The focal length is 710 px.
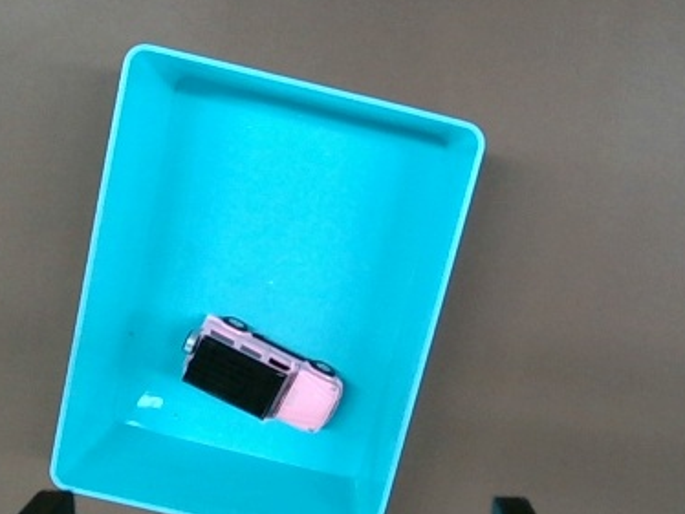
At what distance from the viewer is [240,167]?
56.2 cm

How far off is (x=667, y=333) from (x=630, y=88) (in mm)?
201

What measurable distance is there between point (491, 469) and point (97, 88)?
45.1 centimetres

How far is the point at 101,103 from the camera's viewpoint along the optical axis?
560 mm

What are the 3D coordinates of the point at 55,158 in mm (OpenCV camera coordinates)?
(-231, -80, 568)

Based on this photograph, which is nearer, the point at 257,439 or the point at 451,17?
the point at 451,17

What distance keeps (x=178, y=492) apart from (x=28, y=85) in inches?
13.37

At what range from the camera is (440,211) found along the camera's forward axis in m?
0.54

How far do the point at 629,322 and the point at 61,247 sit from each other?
1.540 feet

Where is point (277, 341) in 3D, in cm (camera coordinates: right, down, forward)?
(-5.4, 6.9, 58.5)

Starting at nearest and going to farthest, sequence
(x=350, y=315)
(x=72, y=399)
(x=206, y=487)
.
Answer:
(x=72, y=399), (x=206, y=487), (x=350, y=315)

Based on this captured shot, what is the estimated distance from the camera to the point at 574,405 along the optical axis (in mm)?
592

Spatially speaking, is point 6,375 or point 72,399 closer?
point 72,399

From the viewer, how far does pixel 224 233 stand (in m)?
0.57

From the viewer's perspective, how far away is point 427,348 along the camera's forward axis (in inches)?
19.01

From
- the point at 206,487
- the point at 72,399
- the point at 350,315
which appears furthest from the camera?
the point at 350,315

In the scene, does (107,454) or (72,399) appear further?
(107,454)

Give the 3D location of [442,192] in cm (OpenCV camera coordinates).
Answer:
(7.6, -4.9, 54.2)

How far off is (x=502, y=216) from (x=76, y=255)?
0.35 meters

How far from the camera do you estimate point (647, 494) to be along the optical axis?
1.981 ft

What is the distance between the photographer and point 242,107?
21.82 inches

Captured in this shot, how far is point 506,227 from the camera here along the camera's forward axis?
569 millimetres

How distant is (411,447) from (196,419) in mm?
183
